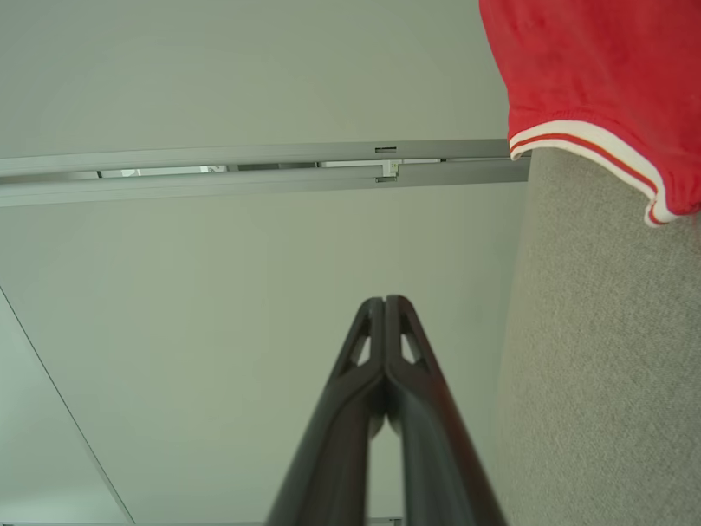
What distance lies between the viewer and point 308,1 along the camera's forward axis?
503mm

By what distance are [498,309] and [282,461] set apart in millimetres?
519

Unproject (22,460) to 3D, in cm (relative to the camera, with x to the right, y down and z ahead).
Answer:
(-64.8, 39.0, 83.8)

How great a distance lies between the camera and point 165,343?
0.709 meters

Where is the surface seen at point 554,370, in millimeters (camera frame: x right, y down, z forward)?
(134, 71, 271)

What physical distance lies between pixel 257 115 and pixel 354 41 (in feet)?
0.501

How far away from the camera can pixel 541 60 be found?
20.1 cm

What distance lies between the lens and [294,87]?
54.3cm

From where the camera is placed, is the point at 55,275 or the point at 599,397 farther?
the point at 55,275

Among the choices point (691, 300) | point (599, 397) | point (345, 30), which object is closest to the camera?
point (691, 300)

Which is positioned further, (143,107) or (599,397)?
(143,107)

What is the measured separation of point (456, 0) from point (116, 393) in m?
0.804

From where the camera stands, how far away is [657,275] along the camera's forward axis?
0.171 m

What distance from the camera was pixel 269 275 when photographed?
0.653 meters

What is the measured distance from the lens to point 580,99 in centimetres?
19.1

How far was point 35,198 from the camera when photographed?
594mm

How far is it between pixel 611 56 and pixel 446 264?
513 mm

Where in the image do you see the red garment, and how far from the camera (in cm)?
[639, 59], 13.7 cm
